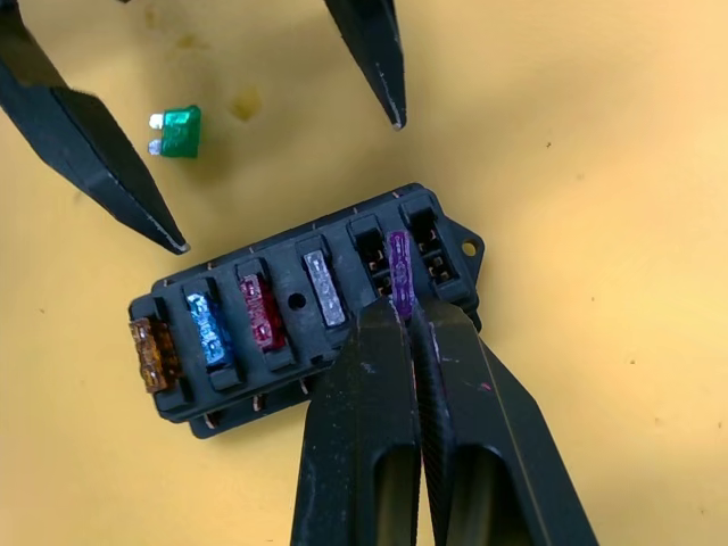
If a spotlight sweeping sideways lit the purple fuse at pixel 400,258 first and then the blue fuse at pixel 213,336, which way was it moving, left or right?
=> Left.
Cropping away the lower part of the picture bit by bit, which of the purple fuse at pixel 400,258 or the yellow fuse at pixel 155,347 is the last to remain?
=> The purple fuse.
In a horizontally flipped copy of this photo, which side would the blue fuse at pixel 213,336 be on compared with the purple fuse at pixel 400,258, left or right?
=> Right.
